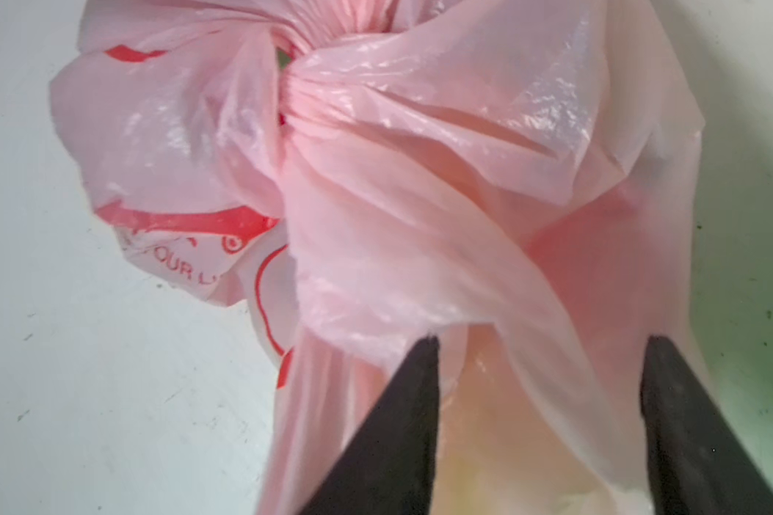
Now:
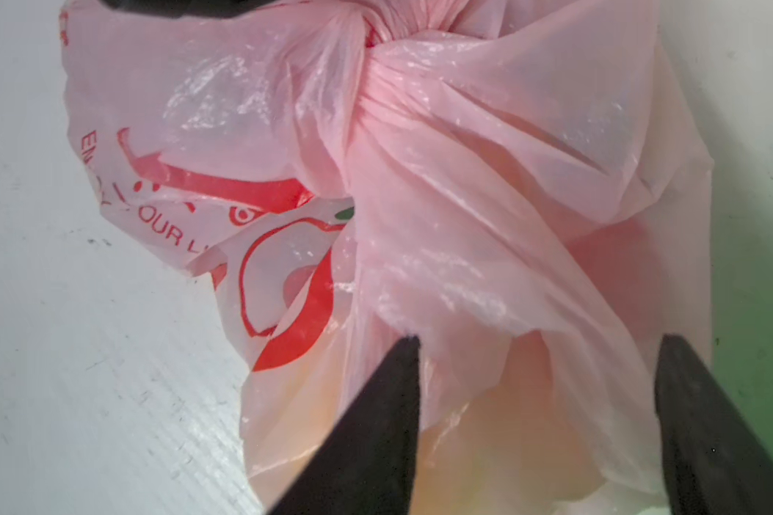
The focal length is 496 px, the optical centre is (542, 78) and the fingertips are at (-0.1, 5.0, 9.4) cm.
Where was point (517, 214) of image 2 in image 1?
[446, 210]
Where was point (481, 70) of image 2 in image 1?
[398, 67]
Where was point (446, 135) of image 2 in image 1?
[372, 139]
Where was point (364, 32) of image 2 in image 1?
[273, 50]
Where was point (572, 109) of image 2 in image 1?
[511, 91]
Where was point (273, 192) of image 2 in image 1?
[239, 219]
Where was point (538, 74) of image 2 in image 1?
[465, 60]
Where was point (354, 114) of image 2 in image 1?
[282, 133]
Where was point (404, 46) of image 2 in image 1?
[317, 56]
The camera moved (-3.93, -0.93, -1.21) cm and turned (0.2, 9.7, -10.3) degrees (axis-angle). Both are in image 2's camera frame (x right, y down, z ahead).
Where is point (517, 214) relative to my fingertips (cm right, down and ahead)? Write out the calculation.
In image 1: (446, 210)
Lens distortion: small
With the camera's turn undone = (446, 210) rotated by (-0.2, -9.7, 10.3) degrees = (331, 191)
Disparity in x = 331 - 517 = -186 px
Pixels from centre = 331 - 542 = -211 px
Depth = (focal length * move right - pixels from centre * move ahead) / disparity = (496 * (-3.93) - (-211) * (-1.21)) / (-186) = (-1949.28 - 255.31) / (-186) = -2204.59 / (-186) = 11.9 cm
Right of the camera ~ -0.6 cm
Down from the camera ~ 3.0 cm
From the fingertips = (right, down, depth) - fingertips = (-0.6, 3.0, 11.9) - (-0.1, 5.0, 9.4) = (-0.5, -2.0, 2.5) cm
Between the fingers? no
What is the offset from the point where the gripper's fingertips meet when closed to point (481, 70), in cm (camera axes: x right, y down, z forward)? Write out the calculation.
In image 1: (398, 67)
Lens distortion: small
With the camera's turn undone = (398, 67) rotated by (-0.2, -9.7, 10.3) degrees = (306, 33)
Disparity in x = 306 - 481 = -175 px
Pixels from centre = 306 - 542 = -236 px
Depth = (focal length * move right - pixels from centre * move ahead) / disparity = (496 * (-3.93) - (-236) * (-1.21)) / (-175) = (-1949.28 - 285.56) / (-175) = -2234.84 / (-175) = 12.8 cm
Right of the camera = (x - centre x) * depth / focal length = (481 - 542) * 12.8 / 496 = -1.6 cm
Down from the camera = (y - centre y) * depth / focal length = (70 - 78) * 12.8 / 496 = -0.2 cm
From the fingertips = (right, down, depth) - fingertips = (-1.6, -0.2, 12.8) - (-0.1, 5.0, 9.4) = (-1.5, -5.2, 3.4) cm
Between the fingers? no
